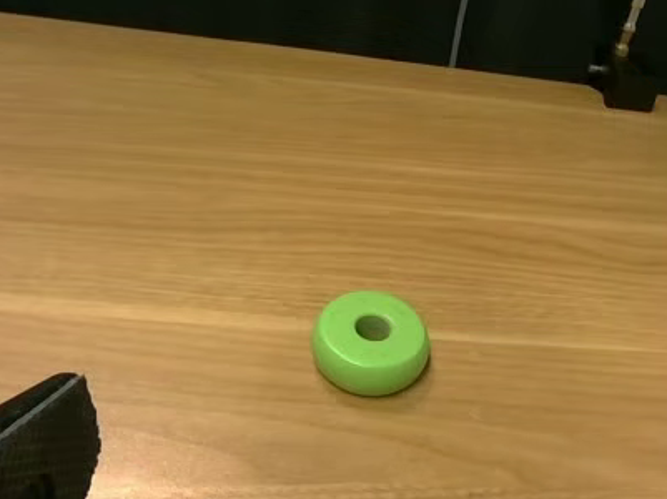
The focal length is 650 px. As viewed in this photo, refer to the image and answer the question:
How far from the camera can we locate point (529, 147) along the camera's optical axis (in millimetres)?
486

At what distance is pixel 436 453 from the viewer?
10.59 inches

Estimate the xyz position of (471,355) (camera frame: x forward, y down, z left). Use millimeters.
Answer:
(313, 50, -66)

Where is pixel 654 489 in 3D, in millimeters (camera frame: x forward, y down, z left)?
(262, 98, -131)

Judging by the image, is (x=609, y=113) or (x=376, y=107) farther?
(x=609, y=113)

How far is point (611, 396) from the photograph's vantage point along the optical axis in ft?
0.98

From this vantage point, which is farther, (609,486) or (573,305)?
(573,305)

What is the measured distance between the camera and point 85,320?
0.31 meters

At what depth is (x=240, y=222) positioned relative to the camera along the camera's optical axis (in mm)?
379

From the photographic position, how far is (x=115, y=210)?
376mm

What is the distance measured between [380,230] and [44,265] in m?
0.18

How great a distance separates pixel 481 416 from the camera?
285 mm

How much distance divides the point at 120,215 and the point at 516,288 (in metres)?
0.22

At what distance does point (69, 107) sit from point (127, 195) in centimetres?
12.0

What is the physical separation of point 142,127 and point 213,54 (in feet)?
0.46

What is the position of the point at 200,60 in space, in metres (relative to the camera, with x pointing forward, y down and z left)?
(0.548, -0.160, 0.112)

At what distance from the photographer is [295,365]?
0.30 meters

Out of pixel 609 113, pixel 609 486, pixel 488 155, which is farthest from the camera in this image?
pixel 609 113

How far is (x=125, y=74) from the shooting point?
0.51 meters

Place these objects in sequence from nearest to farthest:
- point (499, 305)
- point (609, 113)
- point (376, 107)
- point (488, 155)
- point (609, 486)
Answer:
point (609, 486), point (499, 305), point (488, 155), point (376, 107), point (609, 113)

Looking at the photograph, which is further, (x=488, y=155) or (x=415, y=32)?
(x=415, y=32)

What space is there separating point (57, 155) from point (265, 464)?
254 millimetres

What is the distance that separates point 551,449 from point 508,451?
0.064 ft
